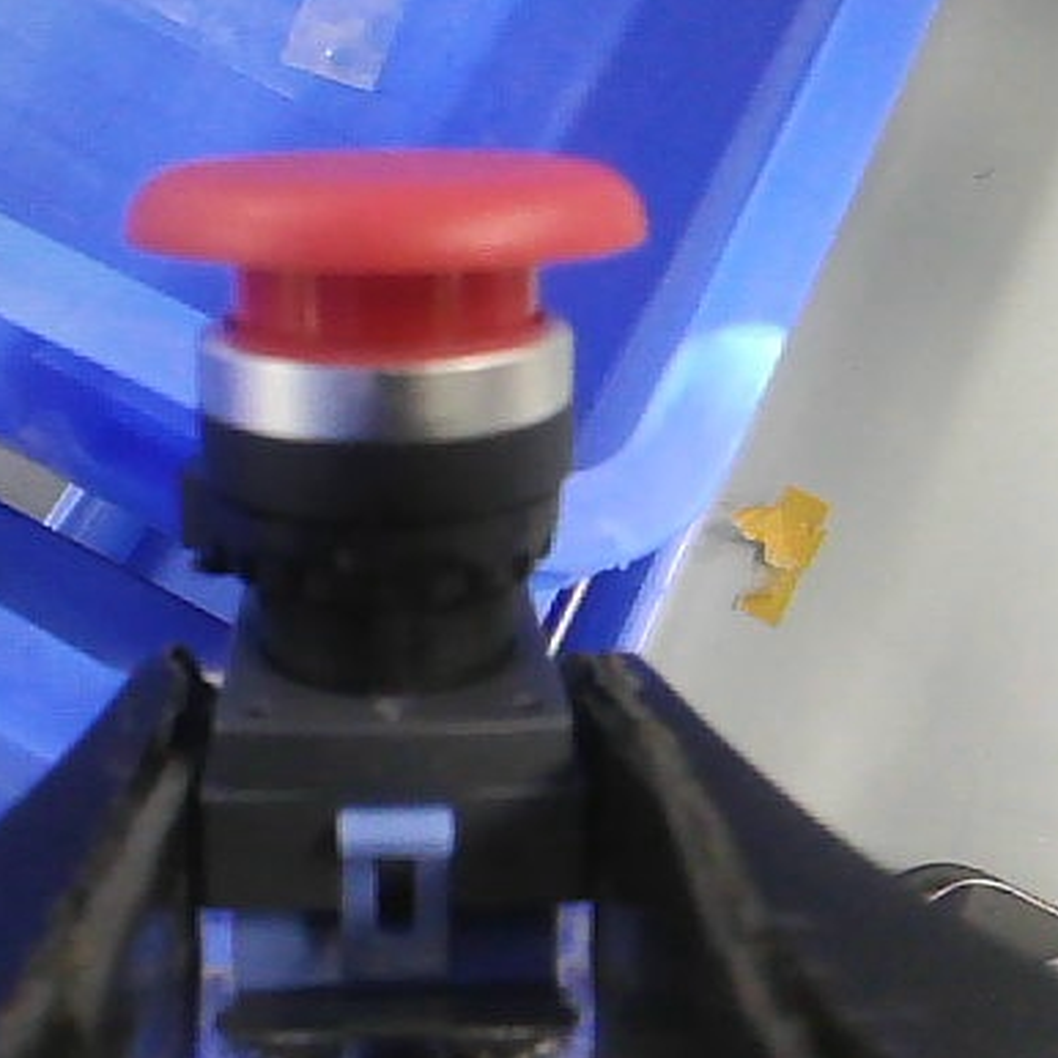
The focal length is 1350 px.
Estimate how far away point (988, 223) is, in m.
1.428
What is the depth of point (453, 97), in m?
0.441
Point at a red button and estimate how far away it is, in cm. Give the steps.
Location: (371, 256)
Edges: (182, 256), (593, 256)
Size in the image = 593 - 182 = 411 px
True size: about 2.9 cm
Depth = focal length * true size / size in the image = 1350 * 2.9 / 411 = 9.5 cm
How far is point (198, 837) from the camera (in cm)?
10.4
